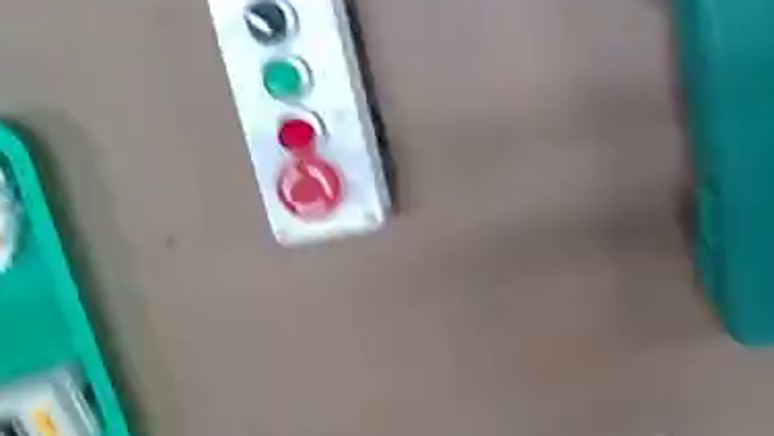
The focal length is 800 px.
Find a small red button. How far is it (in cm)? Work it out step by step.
Position in the image: (309, 182)
Endpoints: (278, 188), (342, 188)
Size in the image = 342 − 278 = 64 px
True size ≈ 3.8 cm
Distance from the camera = focal length × true size / size in the image = 800 × 3.8 / 64 = 47.5 cm
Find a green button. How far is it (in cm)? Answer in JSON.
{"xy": [280, 77], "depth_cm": 46.0}
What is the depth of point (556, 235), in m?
0.563
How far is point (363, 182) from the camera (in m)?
0.485
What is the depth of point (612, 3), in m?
0.514
